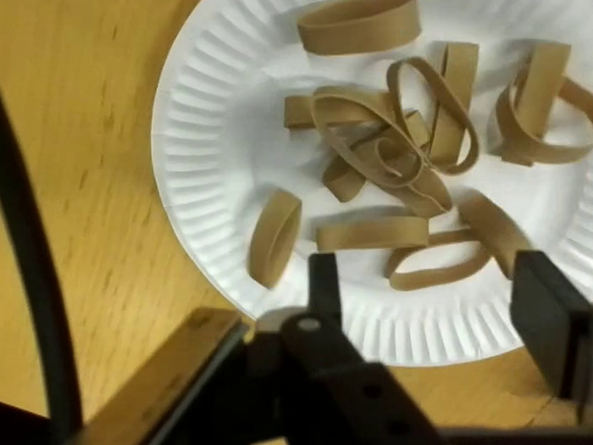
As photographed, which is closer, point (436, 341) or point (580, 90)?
point (580, 90)

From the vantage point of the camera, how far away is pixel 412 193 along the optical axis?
11.29 inches

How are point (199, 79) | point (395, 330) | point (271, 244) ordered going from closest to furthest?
point (199, 79) → point (271, 244) → point (395, 330)

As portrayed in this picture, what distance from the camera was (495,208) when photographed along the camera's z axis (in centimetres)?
28.5

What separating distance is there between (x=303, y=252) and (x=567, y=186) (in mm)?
133

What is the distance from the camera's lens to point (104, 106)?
0.303 metres

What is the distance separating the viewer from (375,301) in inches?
13.38

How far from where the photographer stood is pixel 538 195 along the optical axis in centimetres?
28.3

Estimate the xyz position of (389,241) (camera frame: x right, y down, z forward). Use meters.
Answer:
(0.046, 0.010, 0.307)

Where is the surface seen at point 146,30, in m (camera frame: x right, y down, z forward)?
(-0.066, -0.085, 0.278)

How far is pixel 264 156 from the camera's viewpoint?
301mm

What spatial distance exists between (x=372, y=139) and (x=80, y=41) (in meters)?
0.140

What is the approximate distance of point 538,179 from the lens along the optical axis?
0.279 metres

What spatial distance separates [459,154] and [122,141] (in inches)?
6.43

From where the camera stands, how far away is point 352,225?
1.020 ft

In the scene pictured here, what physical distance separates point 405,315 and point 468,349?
0.126ft
